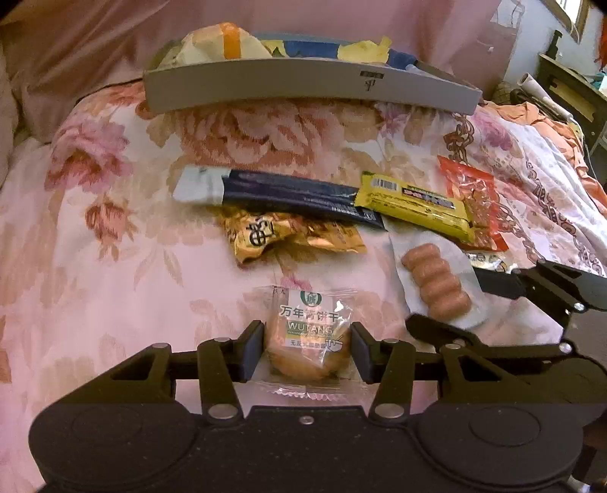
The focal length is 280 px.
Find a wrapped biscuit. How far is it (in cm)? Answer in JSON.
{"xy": [308, 343], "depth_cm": 13.4}
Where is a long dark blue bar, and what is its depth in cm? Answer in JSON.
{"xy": [281, 192], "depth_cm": 21.3}
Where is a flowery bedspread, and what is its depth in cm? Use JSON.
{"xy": [95, 243], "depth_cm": 17.0}
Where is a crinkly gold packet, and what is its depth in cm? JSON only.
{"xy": [291, 237], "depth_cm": 19.3}
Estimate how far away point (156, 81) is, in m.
0.152
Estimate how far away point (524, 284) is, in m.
0.156
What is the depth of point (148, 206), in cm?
20.1
